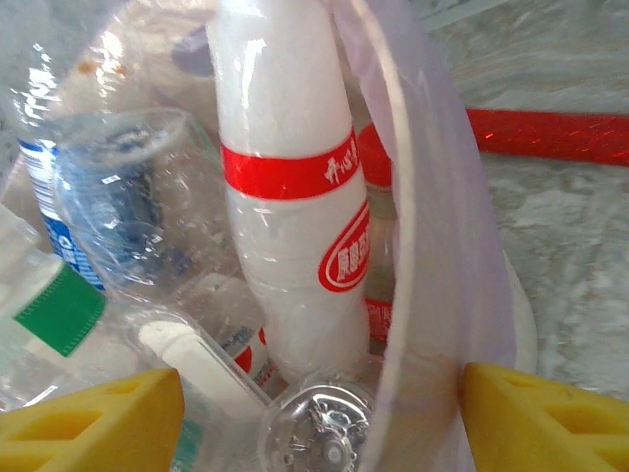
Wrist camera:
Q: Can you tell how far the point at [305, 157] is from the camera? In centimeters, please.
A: Maybe 11.7cm.
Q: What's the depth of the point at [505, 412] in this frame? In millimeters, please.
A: About 79mm.
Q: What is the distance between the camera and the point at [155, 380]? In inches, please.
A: It's about 3.6in away.
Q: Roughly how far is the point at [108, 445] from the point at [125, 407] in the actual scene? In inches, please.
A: About 0.3in, straight-line.
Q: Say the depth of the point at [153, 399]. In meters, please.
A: Approximately 0.088m.
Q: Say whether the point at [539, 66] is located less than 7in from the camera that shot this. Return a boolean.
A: false
